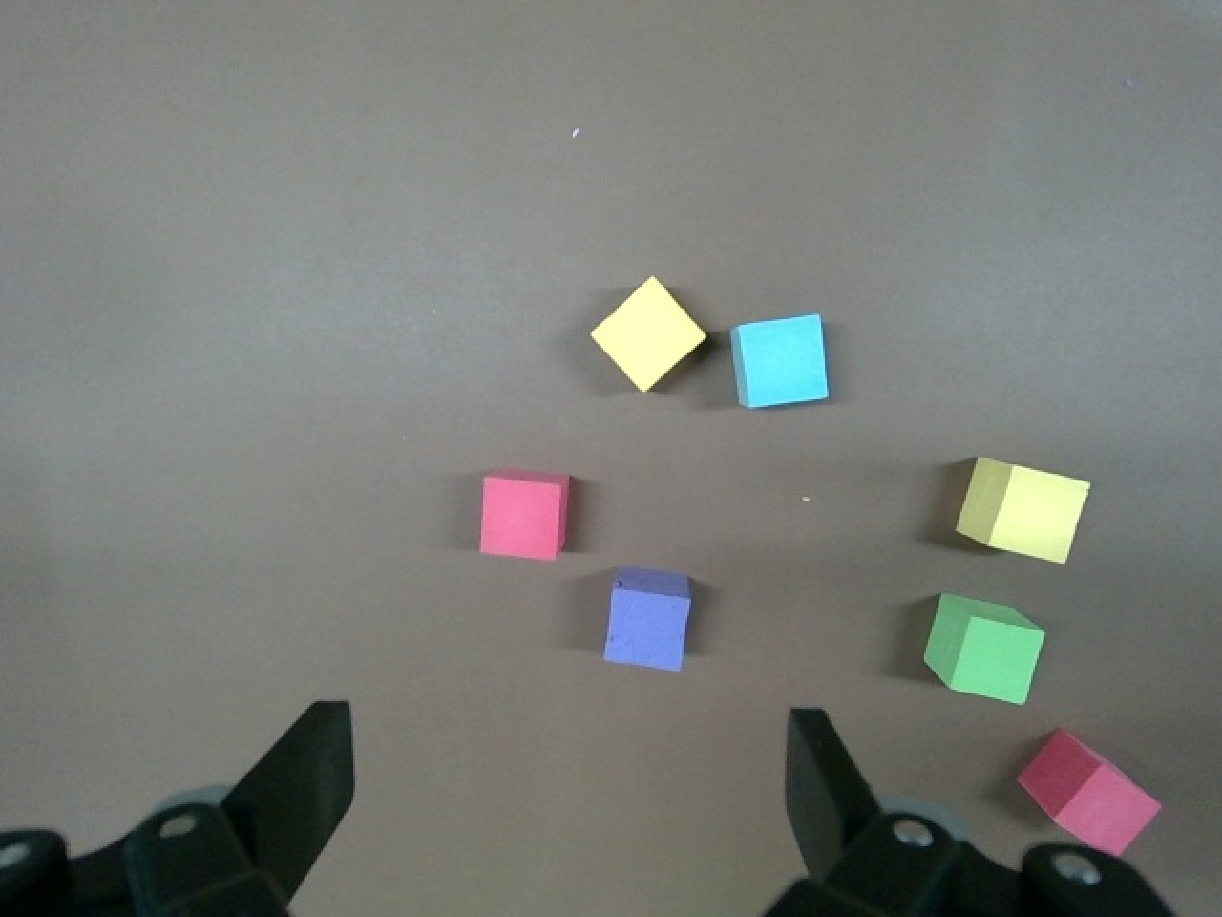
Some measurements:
i wonder if the yellow foam cube at pixel [646, 335] is wider than 8cm
Return JSON.
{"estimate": false}
What is the distance between the camera and the yellow foam cube at pixel [646, 335] (centimeters)? Return JSON.
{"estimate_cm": 54.3}
Find the distance between the pink block at pixel [1075, 784] and the camera. Give it in centimeters. Return JSON.
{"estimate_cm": 57.8}
